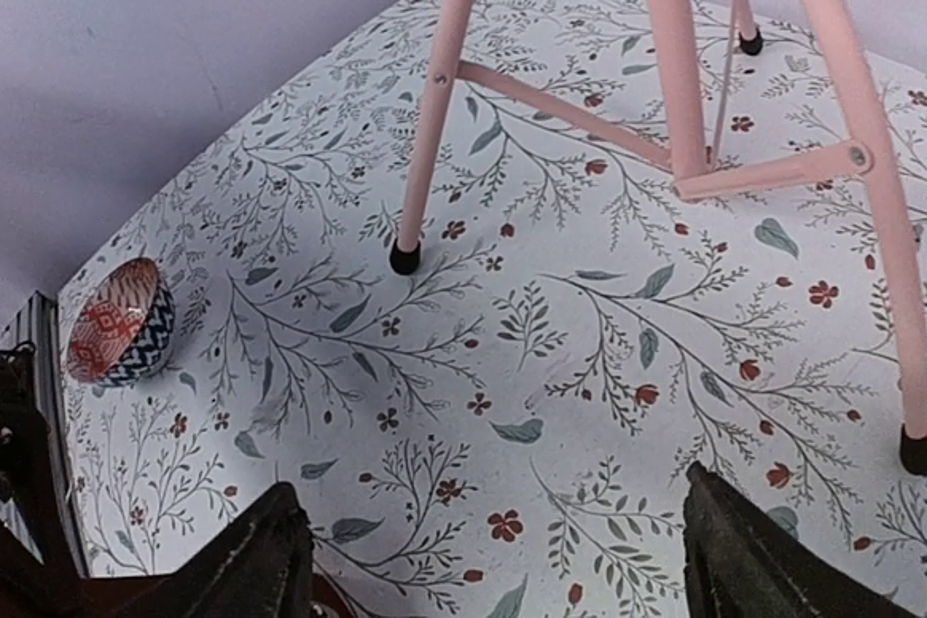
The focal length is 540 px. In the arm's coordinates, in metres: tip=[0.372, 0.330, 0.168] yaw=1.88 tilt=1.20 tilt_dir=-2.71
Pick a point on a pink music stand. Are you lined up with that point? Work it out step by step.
Pink music stand: pixel (865, 156)
Where the gripper would land if it went straight down: (605, 577)
Error right in the picture ≈ 0.114 m
Error up in the picture ≈ 0.081 m
Picture right, in the arm's axes = (cos(yaw), sin(yaw)) = (cos(1.88), sin(1.88)) = (-0.304, 0.953)
Picture up, in the arm's axes = (-sin(yaw), cos(yaw)) = (-0.953, -0.304)
Move = error right × picture right + error up × picture up = 0.114 × (-0.304, 0.953) + 0.081 × (-0.953, -0.304) = (-0.112, 0.084) m
Target = tip + move = (0.372, 0.330) + (-0.112, 0.084) = (0.260, 0.414) m
Length of the move = √((-0.112)² + 0.084²) = 0.140 m
Lined up (within 0.02 m)? 0.140 ≥ 0.02, so no
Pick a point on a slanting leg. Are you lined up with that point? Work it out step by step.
Slanting leg: pixel (406, 258)
Where the gripper would land if it went straight down: (605, 577)
Error right in the picture ≈ -0.098 m
Error up in the picture ≈ 0.196 m
Picture right, in the arm's axes = (cos(yaw), sin(yaw)) = (cos(1.88), sin(1.88)) = (-0.304, 0.953)
Picture up, in the arm's axes = (-sin(yaw), cos(yaw)) = (-0.953, -0.304)
Move = error right × picture right + error up × picture up = -0.098 × (-0.304, 0.953) + 0.196 × (-0.953, -0.304) = (-0.157, -0.153) m
Target = tip + move = (0.372, 0.330) + (-0.157, -0.153) = (0.215, 0.177) m
Length of the move = √((-0.157)² + (-0.153)²) = 0.219 m
Lined up (within 0.02 m)? 0.219 ≥ 0.02, so no
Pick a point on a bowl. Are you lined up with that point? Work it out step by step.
Bowl: pixel (109, 322)
Where the gripper would land if it went straight down: (605, 577)
Error right in the picture ≈ -0.390 m
Error up in the picture ≈ 0.190 m
Picture right, in the arm's axes = (cos(yaw), sin(yaw)) = (cos(1.88), sin(1.88)) = (-0.304, 0.953)
Picture up, in the arm's axes = (-sin(yaw), cos(yaw)) = (-0.953, -0.304)
Move = error right × picture right + error up × picture up = -0.390 × (-0.304, 0.953) + 0.190 × (-0.953, -0.304) = (-0.063, -0.429) m
Target = tip + move = (0.372, 0.330) + (-0.063, -0.429) = (0.309, -0.099) m
Length of the move = √((-0.063)² + (-0.429)²) = 0.434 m
Lined up (within 0.02 m)? 0.434 ≥ 0.02, so no
